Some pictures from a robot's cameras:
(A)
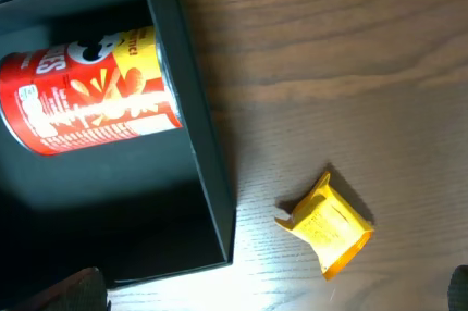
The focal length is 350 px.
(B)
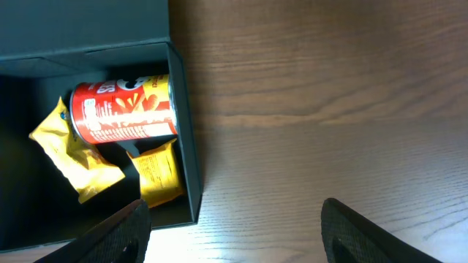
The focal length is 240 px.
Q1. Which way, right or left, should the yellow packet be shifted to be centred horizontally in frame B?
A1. right

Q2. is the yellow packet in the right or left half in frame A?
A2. right

